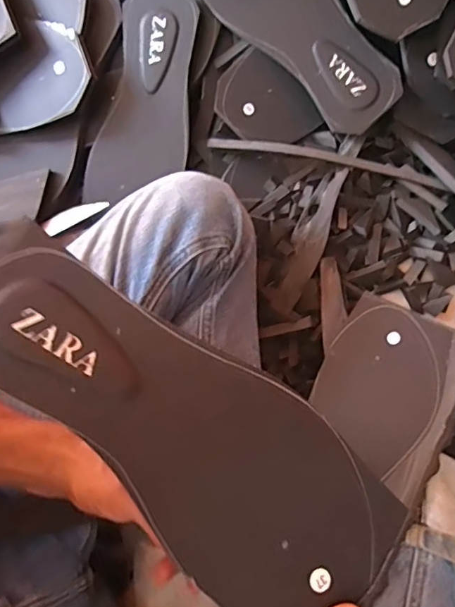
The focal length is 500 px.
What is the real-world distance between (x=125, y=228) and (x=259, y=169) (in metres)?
0.179

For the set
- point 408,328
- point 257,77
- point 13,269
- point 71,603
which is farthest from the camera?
point 257,77

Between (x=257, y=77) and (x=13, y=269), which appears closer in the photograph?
(x=13, y=269)

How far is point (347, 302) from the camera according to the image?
0.486 m

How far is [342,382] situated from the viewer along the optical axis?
0.439 metres

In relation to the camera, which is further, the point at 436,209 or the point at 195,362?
the point at 436,209

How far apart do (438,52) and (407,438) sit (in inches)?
13.89

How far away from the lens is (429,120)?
484 mm

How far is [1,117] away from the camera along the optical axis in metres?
0.515

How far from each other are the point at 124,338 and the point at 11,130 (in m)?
0.360

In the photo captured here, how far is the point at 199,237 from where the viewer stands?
39.6 cm

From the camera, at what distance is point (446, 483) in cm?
40.5

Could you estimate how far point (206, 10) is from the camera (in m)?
0.484

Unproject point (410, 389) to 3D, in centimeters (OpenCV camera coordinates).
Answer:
(15.5, 7.2, 41.8)

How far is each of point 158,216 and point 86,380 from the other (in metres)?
0.181

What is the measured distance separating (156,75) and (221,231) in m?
0.204

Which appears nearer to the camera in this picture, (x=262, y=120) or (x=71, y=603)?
(x=71, y=603)

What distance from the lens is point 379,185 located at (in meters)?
0.506

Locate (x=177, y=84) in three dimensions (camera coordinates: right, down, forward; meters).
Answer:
(-0.051, -0.221, 0.497)

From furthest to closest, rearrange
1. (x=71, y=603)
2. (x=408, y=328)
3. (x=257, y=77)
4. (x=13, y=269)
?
(x=257, y=77), (x=408, y=328), (x=71, y=603), (x=13, y=269)

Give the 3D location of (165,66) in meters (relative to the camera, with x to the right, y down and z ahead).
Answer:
(-0.061, -0.236, 0.491)

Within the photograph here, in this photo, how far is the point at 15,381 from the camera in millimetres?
251

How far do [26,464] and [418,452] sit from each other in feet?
0.949
